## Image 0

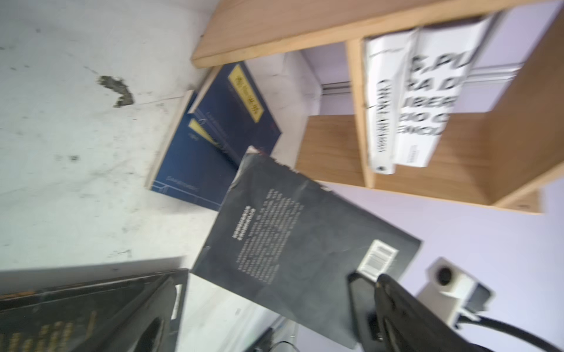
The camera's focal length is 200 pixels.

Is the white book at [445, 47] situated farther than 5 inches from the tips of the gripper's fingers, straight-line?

Yes.

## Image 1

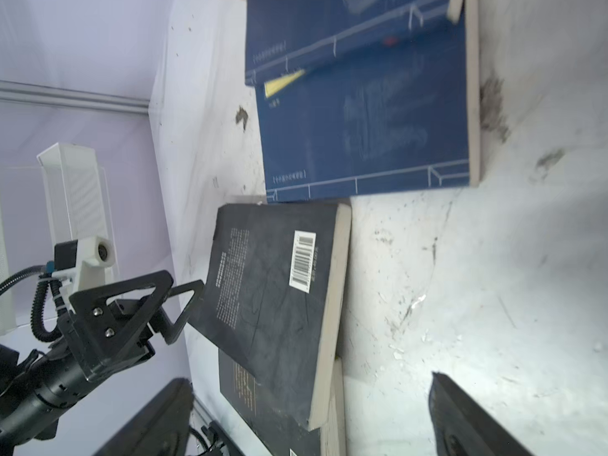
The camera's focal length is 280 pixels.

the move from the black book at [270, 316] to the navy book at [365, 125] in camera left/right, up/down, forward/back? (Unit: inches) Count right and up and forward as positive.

(2.6, 5.0, -3.0)

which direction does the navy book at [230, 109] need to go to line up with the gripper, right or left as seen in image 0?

right

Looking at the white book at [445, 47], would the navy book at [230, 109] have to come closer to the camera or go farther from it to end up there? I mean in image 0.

closer

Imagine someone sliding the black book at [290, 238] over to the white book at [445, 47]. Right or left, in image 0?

right

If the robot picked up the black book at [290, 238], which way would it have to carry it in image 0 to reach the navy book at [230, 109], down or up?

up

